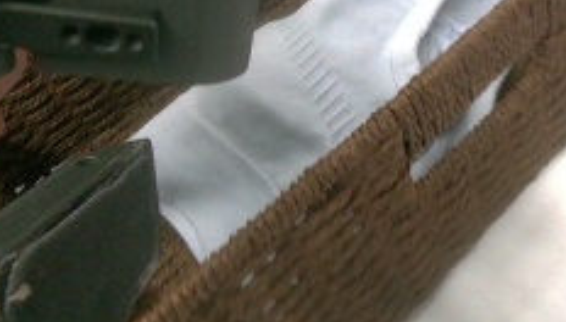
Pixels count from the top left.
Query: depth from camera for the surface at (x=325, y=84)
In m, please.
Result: 0.258 metres
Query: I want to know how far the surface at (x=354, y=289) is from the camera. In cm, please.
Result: 20.3 centimetres
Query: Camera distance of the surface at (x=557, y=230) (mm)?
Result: 240 millimetres
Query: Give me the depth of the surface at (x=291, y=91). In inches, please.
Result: 10.4 inches
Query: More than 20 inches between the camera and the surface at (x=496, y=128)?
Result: Nope
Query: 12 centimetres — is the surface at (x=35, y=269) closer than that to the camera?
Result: Yep
